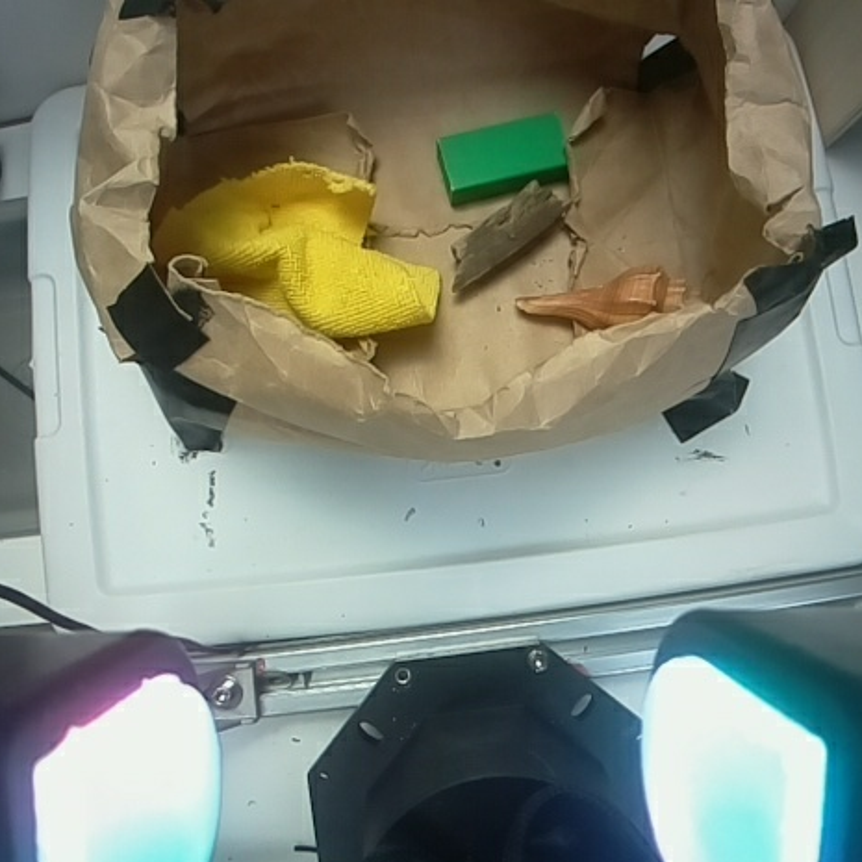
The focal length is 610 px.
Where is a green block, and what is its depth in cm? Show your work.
Position in the image: (486, 162)
Edges: (444, 172), (563, 145)
Apparent size = √((563 - 444)² + (172 - 145)²) = 122 px
Actual size ≈ 6.0 cm
Distance = focal length · actual size / apparent size = 610 · 6.0 / 122 = 30.0 cm
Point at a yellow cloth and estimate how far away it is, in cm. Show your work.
Position in the image: (277, 232)
Edges: (202, 192), (436, 299)
Apparent size = √((436 - 202)² + (299 - 192)²) = 257 px
Actual size ≈ 11.6 cm
Distance = focal length · actual size / apparent size = 610 · 11.6 / 257 = 27.5 cm
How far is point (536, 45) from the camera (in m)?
0.286
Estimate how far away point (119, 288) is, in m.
0.175
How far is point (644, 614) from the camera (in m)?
0.280
